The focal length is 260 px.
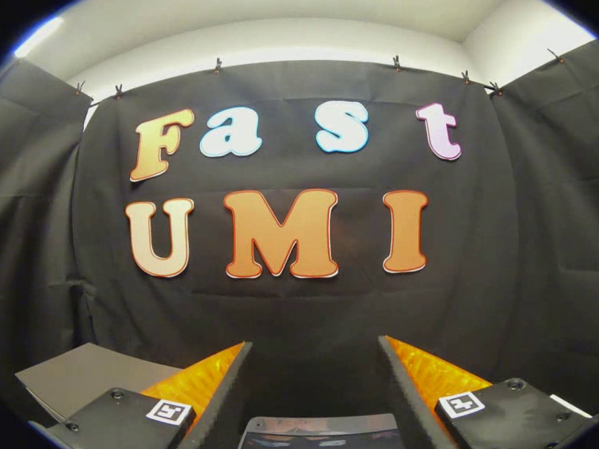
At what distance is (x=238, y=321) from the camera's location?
74.3cm

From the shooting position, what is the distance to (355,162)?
2.508 ft

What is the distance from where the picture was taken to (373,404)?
671 mm

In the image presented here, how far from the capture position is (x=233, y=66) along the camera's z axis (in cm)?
82.5

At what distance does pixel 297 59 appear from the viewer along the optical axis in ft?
2.74

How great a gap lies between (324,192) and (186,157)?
0.49 meters

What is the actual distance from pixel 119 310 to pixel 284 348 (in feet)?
2.27

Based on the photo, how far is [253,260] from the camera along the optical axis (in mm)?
757

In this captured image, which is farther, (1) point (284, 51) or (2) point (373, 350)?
(1) point (284, 51)

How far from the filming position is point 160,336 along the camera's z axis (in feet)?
2.48

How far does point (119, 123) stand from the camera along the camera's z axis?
0.81 meters

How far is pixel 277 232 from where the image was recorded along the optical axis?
29.81 inches

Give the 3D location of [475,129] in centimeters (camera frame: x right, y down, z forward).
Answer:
(68.9, -45.0, 76.8)

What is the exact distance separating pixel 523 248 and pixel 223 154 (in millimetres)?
1182

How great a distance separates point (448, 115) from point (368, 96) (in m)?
0.32

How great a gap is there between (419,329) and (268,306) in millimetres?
505

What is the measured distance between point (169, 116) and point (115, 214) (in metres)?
0.47

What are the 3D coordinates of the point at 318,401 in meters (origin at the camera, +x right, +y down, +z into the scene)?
(0.057, 0.711, 0.685)

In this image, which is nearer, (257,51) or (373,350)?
(373,350)

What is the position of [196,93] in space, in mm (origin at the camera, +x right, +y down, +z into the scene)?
(-414, -594, 817)
